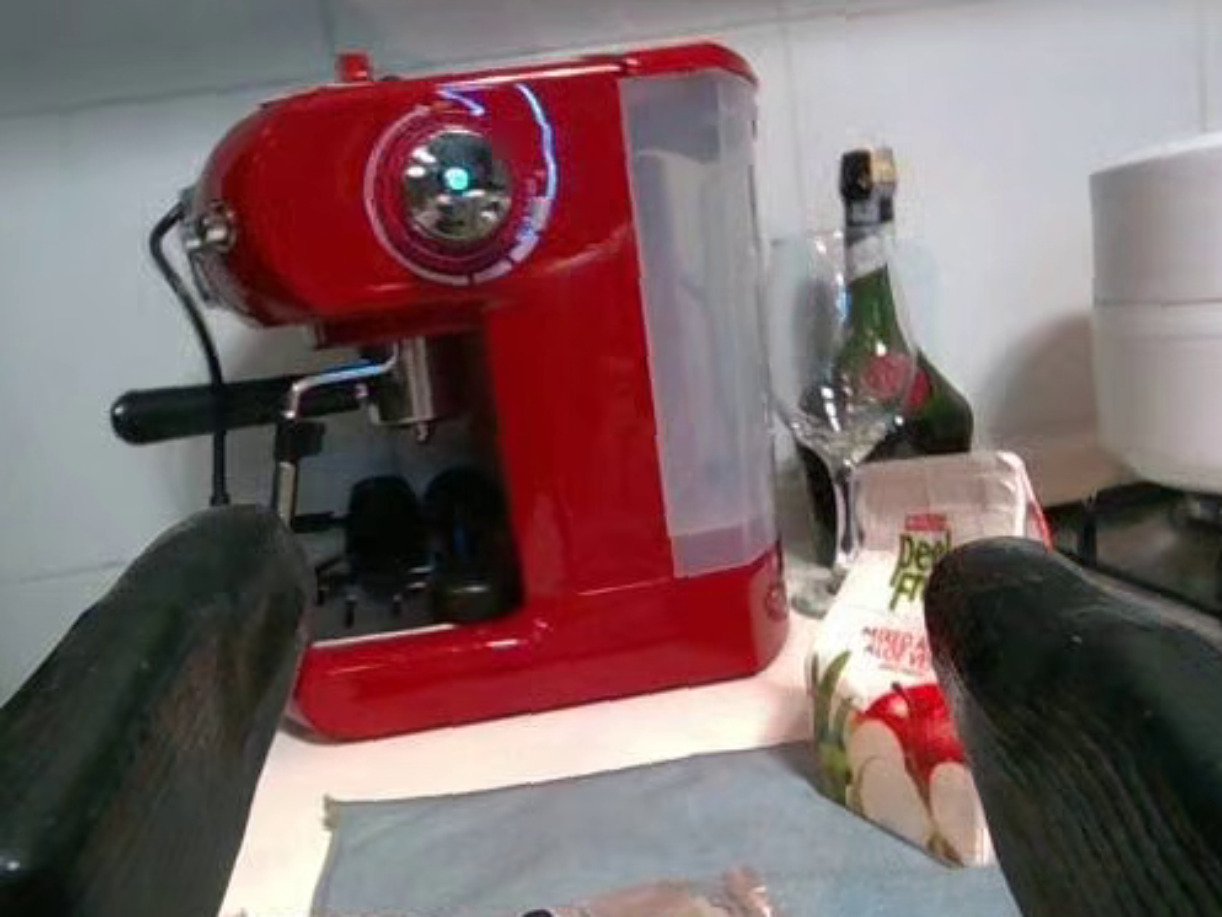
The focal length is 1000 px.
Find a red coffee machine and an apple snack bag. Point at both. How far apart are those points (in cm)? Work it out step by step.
Red coffee machine: pixel (527, 242), depth ≈ 41.5 cm
Apple snack bag: pixel (888, 746), depth ≈ 30.7 cm
Gap across the image ≈ 21.2 cm
Depth gap = 41.5 - 30.7 = 10.8 cm
Straight-line distance = √(gap across the image² + depth gap²) = √(21.2² + 10.8²) = 23.8 cm
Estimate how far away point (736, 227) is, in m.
0.445
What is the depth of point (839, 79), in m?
0.645
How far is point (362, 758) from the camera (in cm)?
42.9
